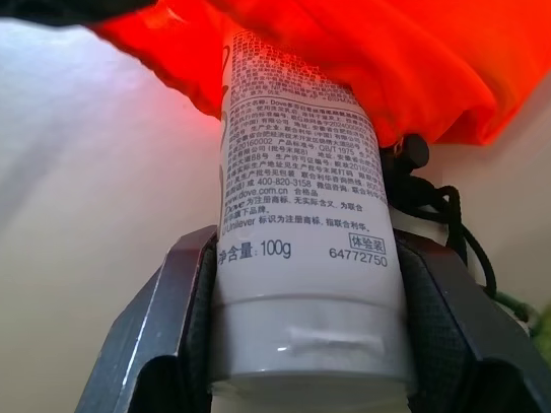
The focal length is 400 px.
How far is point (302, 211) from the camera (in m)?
0.076
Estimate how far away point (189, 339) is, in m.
0.062
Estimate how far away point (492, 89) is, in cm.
11.6
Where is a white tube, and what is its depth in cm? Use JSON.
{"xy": [310, 330], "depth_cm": 6.5}
